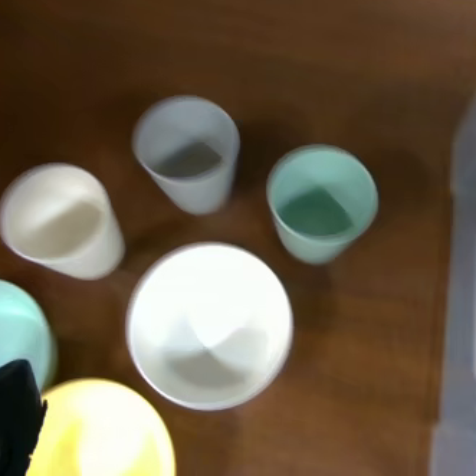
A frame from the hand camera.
Interpolating halfway from the green cup at <321, 193> toward the white cup at <56, 217>, is the new point to the left or right of where you started?
Answer:
left
Which side, right or left, should the arm veer to deliberately nudge the yellow bowl at <104, 437>?
Answer:
left
Suppose a robot drags the yellow bowl at <104, 437> a little to the right. Relative to the image, is that toward the centre or away from the centre?
Answer:
toward the centre
Suppose the image were accidentally flipped horizontally. Would the white cup at <56, 217> then show up to the left or right of the green cup at <321, 193>?
Answer:
right
